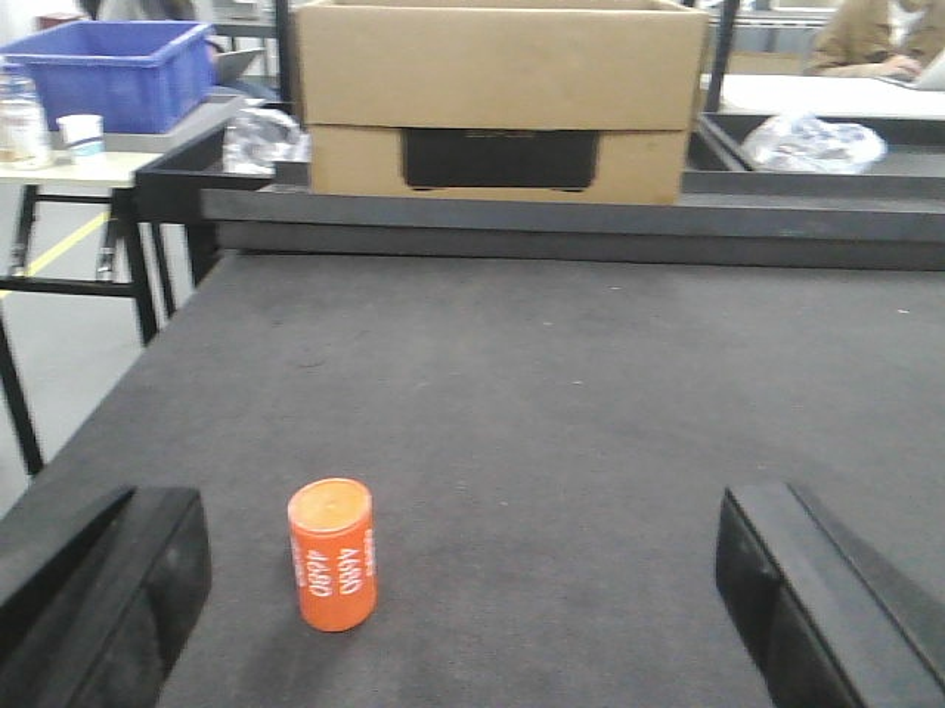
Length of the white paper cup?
Roughly 9.5 cm.
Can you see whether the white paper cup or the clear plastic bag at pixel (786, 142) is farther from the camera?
The clear plastic bag is deeper.
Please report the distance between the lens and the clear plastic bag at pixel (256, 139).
143.5 cm.
